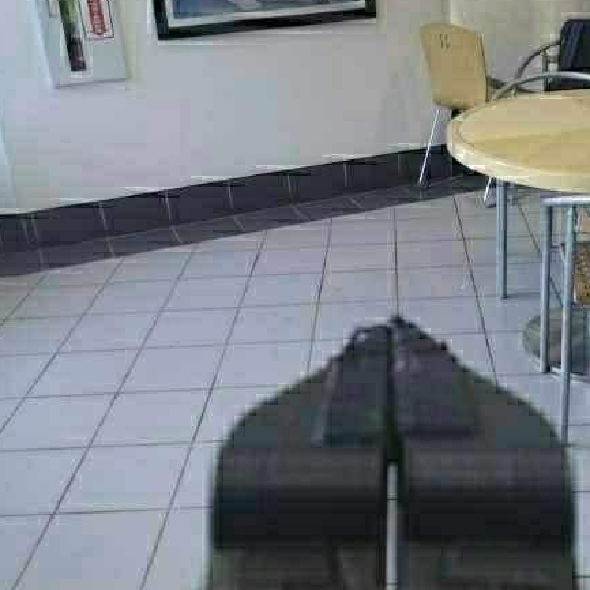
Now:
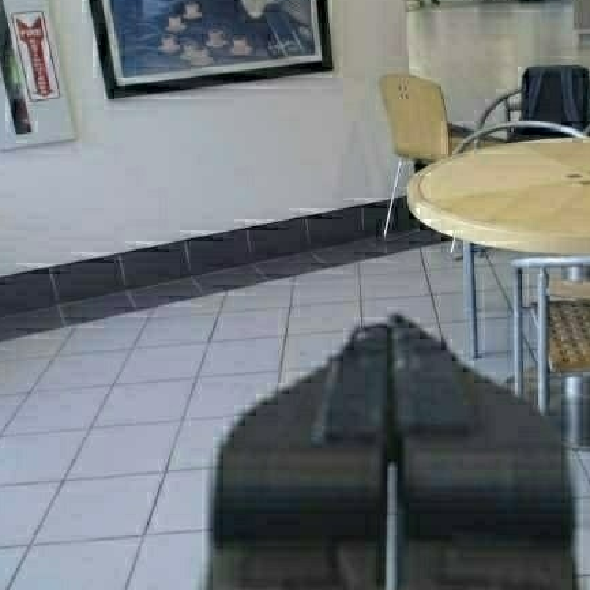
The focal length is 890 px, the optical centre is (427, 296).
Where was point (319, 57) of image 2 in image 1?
[363, 4]
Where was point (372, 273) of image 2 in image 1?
[405, 218]
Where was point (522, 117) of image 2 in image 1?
[559, 68]
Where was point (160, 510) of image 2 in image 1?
[206, 422]
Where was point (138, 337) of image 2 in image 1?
[181, 271]
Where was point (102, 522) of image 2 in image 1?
[153, 431]
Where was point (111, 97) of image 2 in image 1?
[162, 39]
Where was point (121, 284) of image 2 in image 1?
[166, 219]
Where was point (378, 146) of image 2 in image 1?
[416, 94]
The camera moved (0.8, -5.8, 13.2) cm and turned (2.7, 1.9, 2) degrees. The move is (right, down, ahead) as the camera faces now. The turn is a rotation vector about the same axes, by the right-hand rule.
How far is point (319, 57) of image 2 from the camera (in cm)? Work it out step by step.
Same point in image 1: (363, 4)
Lens distortion: small
Corrected for the turn = (363, 4) rotated by (-2.7, -1.9, -2) degrees = (325, 52)
Disparity in x = 325 - 319 = 6 px, too small to triangulate
Depth by eye ≈ 339.9 cm
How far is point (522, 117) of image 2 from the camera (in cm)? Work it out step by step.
Same point in image 1: (559, 68)
Lens distortion: small
Corrected for the turn = (559, 68) rotated by (-2.7, -1.9, -2) degrees = (521, 109)
Disparity in y = 109 - 117 = -8 px, too small to triangulate
Depth by eye ≈ 348.0 cm
